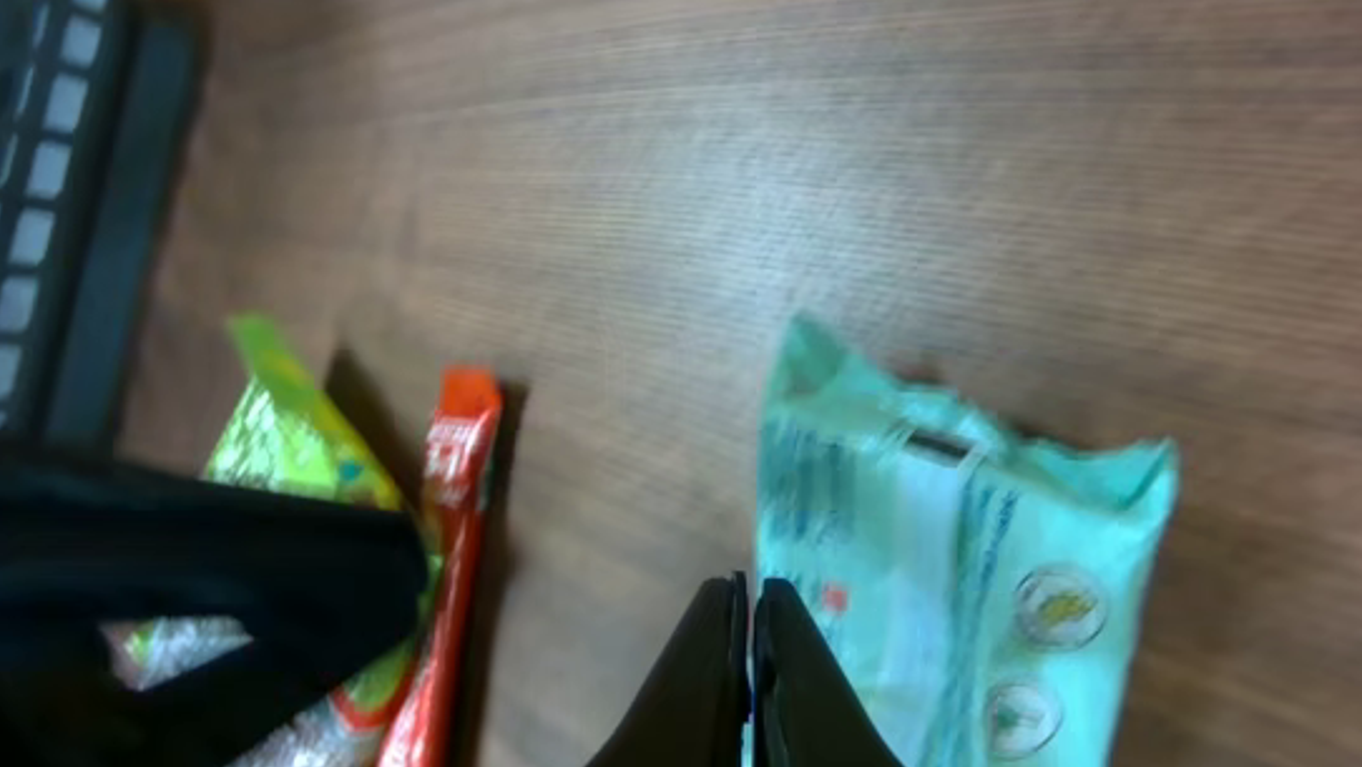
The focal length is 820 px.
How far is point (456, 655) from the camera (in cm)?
23.7
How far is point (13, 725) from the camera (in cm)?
11.0
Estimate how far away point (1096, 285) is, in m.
0.154
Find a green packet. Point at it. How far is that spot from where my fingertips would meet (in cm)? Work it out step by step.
Where the fingertips would meet: pixel (747, 616), depth ≈ 9.5 cm
Green packet: pixel (961, 536), depth ≈ 12.7 cm
Forward = object depth - fingertip depth = 12.7 - 9.5 = 3.2 cm
Right of the fingertips ≈ 3.3 cm
Down from the fingertips ≈ -0.1 cm
Straight-line distance = √(forward² + right² + down²) = √(3.2² + 3.3² + (-0.1)²) = 4.6 cm
